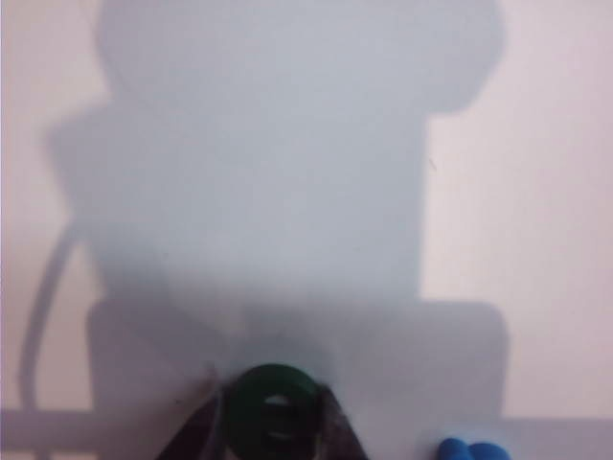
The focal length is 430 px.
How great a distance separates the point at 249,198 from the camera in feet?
0.291

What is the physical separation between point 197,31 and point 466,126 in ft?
0.179

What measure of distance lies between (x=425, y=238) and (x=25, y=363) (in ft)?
0.302

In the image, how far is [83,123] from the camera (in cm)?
8.7

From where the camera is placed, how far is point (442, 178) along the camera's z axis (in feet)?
0.284

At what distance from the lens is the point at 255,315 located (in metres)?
0.093

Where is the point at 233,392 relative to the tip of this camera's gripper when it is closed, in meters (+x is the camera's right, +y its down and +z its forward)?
(-0.009, -0.001, 0.001)

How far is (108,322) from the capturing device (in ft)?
0.311

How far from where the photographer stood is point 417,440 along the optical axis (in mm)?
97

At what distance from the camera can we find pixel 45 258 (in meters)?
0.093

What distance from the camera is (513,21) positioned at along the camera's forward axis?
8.1cm

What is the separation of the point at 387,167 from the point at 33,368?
0.293 feet

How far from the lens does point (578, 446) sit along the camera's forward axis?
0.316ft

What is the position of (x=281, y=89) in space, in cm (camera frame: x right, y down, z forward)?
(-0.6, -2.7, 8.5)

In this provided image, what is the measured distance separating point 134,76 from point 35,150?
0.085 ft

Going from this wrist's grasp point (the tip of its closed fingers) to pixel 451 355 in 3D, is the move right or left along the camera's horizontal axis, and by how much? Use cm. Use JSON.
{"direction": "right", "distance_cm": 3.9}

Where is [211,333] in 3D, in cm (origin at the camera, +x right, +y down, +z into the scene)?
(-2.2, 2.3, 9.4)

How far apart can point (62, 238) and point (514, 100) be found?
95 mm

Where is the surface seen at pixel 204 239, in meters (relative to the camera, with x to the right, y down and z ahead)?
(-0.022, 0.002, 0.091)

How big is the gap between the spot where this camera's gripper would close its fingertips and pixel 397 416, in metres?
0.028
